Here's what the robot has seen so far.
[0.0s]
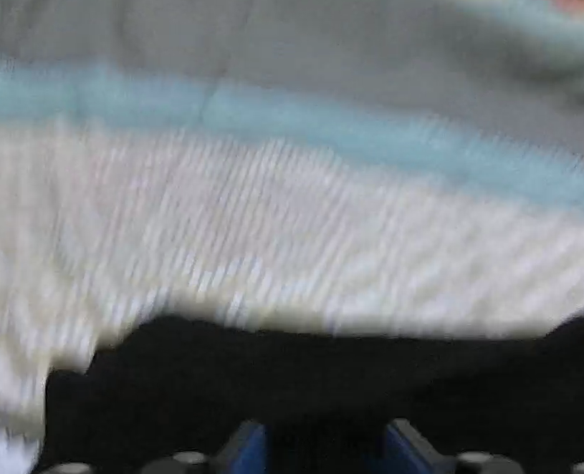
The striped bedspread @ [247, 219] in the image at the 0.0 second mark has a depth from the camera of 15 inches.
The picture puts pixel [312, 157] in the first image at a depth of 18 inches.
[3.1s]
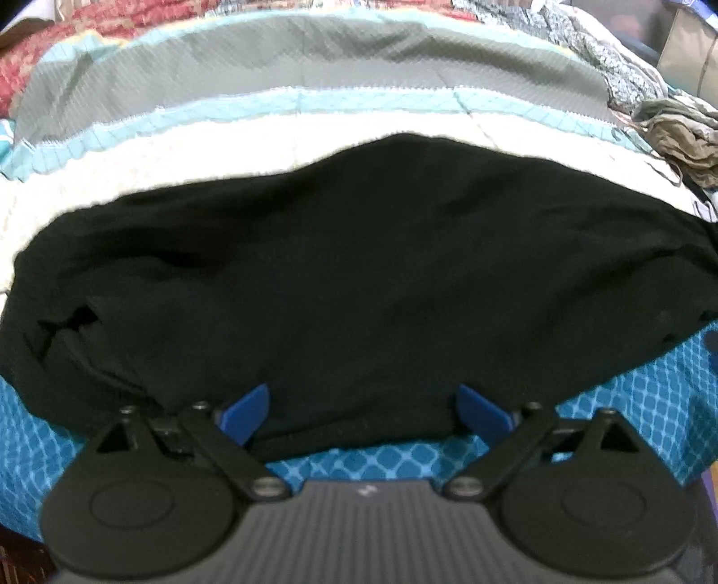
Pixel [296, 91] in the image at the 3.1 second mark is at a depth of 15 inches.
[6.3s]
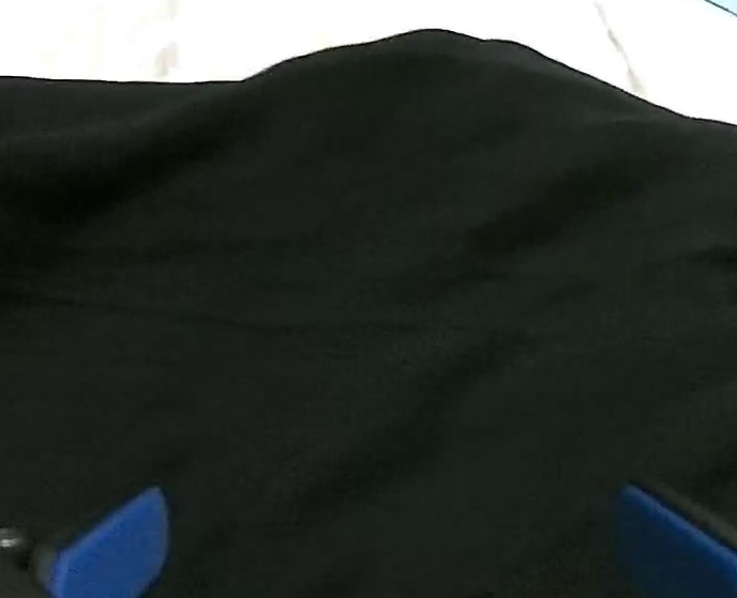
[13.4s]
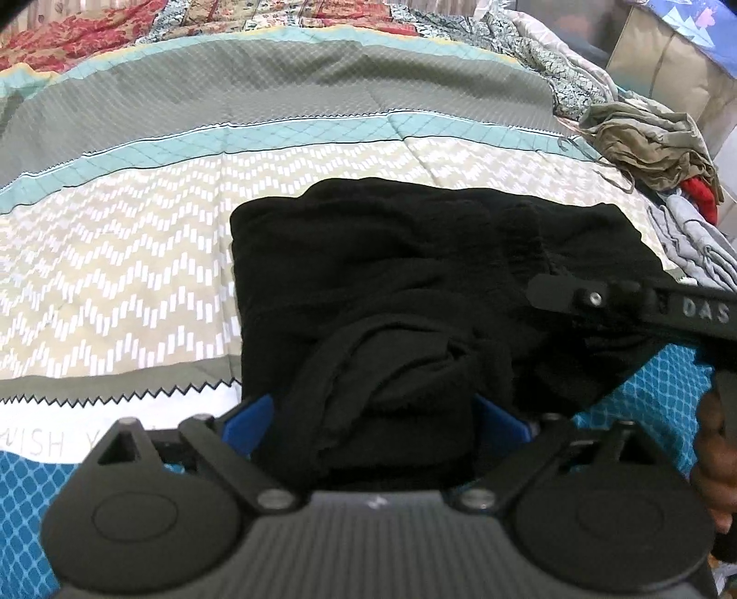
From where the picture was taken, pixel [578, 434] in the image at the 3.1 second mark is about 3 inches away.
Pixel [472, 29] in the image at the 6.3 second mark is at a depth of 15 inches.
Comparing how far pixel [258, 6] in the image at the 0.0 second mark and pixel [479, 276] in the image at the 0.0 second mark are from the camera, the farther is pixel [258, 6] in the image at the 0.0 second mark.
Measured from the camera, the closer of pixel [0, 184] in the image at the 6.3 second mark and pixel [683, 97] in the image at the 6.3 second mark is pixel [0, 184] in the image at the 6.3 second mark.
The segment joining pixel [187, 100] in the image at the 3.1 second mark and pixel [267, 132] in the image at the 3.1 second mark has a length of 8 inches.
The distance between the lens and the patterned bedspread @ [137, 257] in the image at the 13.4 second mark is 9 inches.
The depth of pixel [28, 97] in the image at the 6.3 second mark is 9 inches.
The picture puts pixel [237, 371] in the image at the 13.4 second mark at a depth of 8 inches.
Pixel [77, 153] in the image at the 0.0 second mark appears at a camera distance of 17 inches.
